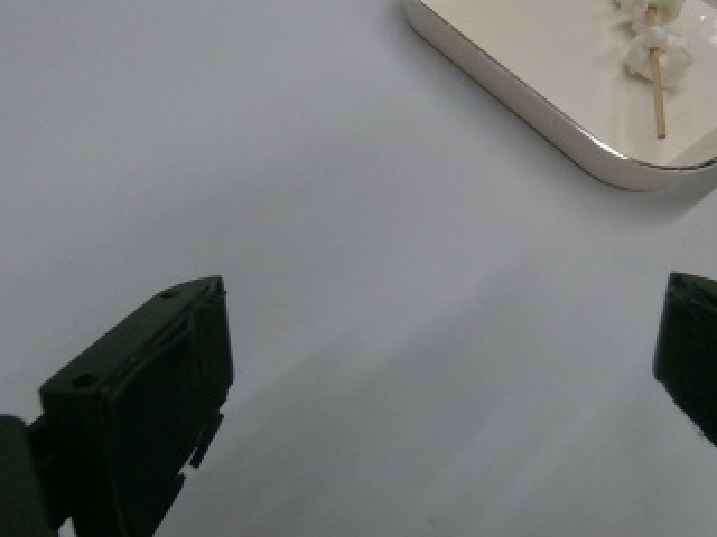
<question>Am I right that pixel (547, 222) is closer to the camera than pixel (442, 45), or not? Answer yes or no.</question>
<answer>yes</answer>
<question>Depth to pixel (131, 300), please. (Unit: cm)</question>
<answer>14.0 cm</answer>
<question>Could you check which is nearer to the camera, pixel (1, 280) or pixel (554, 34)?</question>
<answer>pixel (1, 280)</answer>
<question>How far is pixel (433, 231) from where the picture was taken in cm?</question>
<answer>15.4 cm</answer>
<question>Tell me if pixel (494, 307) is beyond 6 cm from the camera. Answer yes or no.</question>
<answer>yes</answer>
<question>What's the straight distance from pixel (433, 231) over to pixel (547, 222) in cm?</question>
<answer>3.9 cm</answer>
